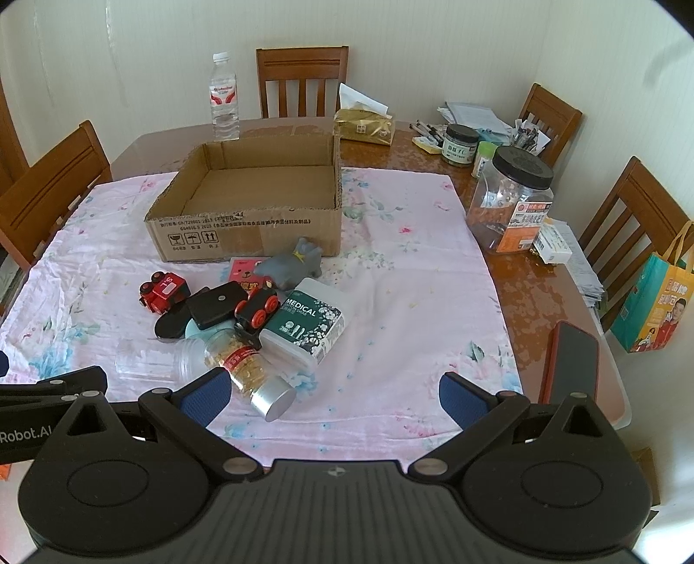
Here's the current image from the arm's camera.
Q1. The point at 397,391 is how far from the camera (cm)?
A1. Close to 30.4 centimetres.

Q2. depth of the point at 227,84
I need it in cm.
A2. Close to 54.0 centimetres.

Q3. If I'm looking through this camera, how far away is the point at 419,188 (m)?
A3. 0.538 metres or so.

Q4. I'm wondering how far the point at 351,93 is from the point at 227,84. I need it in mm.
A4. Around 265 millimetres, point to point.

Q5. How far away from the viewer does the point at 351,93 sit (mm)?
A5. Approximately 587 millimetres.

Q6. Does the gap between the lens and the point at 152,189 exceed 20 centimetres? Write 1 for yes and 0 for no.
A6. 1

